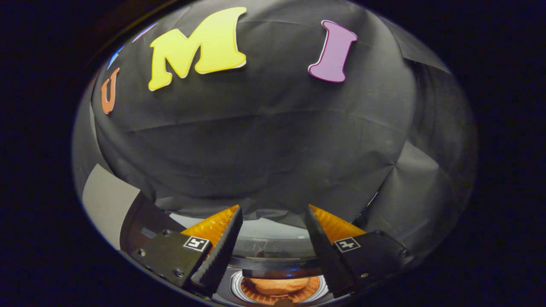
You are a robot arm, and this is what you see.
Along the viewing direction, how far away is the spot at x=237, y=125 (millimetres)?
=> 422 millimetres
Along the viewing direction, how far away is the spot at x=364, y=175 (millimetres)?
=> 481 millimetres
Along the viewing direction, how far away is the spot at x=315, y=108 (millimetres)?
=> 403 millimetres
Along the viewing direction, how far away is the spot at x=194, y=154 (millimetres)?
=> 487 millimetres
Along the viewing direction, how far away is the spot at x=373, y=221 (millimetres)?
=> 461 millimetres
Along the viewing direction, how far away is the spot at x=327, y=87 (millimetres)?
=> 350 millimetres
